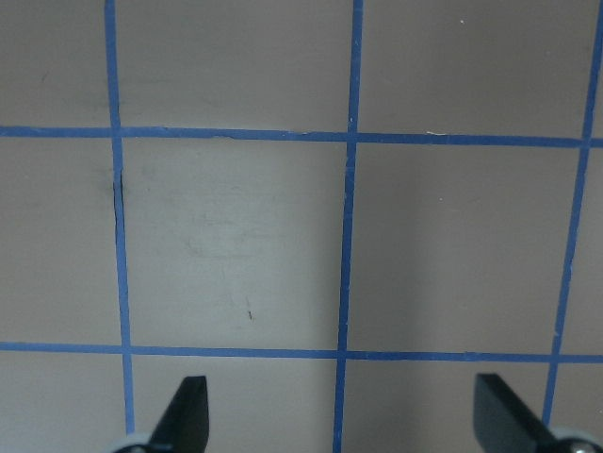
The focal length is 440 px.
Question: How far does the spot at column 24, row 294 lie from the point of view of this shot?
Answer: About 47.6 centimeters

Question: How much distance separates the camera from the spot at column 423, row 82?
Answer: About 43.7 centimeters

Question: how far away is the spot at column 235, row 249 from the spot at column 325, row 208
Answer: About 10.7 centimeters

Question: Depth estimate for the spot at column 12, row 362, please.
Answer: About 49.1 centimeters

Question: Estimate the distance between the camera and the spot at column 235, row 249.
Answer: About 46.7 centimeters

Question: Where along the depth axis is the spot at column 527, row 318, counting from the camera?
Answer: About 48.2 centimeters

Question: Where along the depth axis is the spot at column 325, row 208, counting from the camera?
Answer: About 45.9 centimeters

